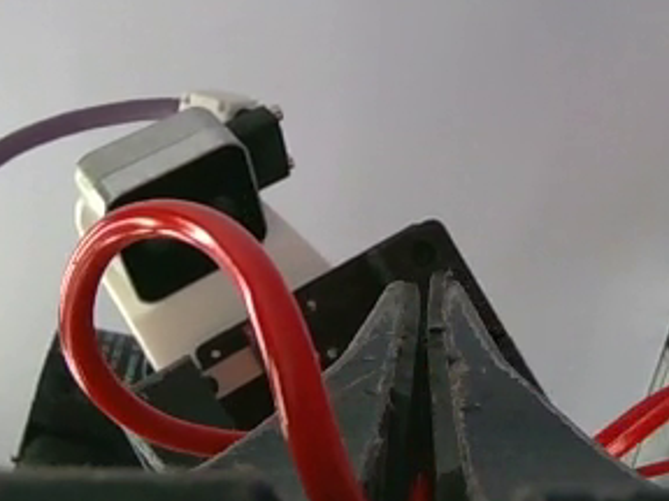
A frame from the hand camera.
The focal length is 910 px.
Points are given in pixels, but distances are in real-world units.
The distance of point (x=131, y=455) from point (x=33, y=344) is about four hundred fifty-four millimetres.
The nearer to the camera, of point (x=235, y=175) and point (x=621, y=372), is point (x=235, y=175).
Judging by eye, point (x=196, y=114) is two hundred fifty-nine millimetres from the camera.
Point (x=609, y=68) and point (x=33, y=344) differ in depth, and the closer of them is point (x=609, y=68).
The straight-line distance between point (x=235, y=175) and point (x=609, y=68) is four hundred one millimetres.
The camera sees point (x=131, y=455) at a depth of three hundred fourteen millimetres.
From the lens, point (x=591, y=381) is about seven hundred fifty-nine millimetres away.
